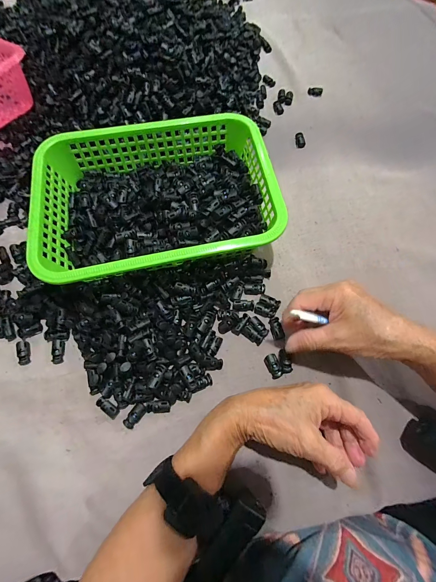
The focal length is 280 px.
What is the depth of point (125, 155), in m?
0.34
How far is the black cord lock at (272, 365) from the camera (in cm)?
33.2
